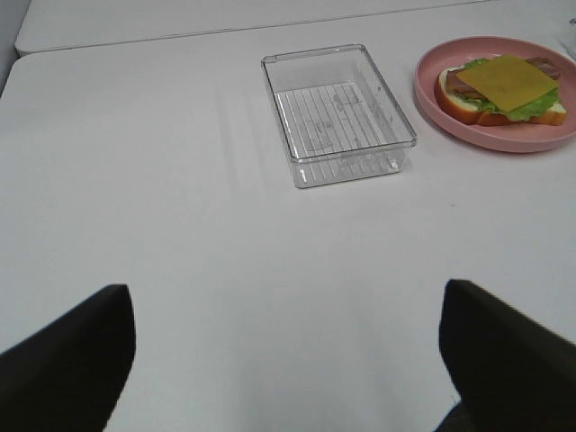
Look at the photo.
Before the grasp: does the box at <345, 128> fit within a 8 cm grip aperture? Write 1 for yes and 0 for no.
0
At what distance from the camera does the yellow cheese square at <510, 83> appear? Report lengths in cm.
52.8 cm.
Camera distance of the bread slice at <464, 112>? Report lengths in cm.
52.2 cm.
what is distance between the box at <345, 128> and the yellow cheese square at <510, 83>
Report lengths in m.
0.200 m.
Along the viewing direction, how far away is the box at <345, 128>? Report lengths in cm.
53.8 cm.
